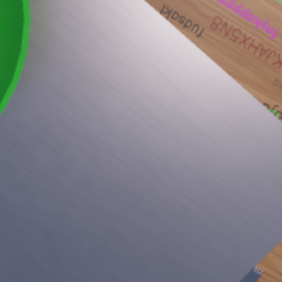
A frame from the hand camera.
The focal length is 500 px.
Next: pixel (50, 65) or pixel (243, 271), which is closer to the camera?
pixel (50, 65)

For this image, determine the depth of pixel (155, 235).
~34.6 centimetres

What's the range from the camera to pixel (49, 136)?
~31.5 centimetres

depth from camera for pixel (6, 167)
~32.0 centimetres

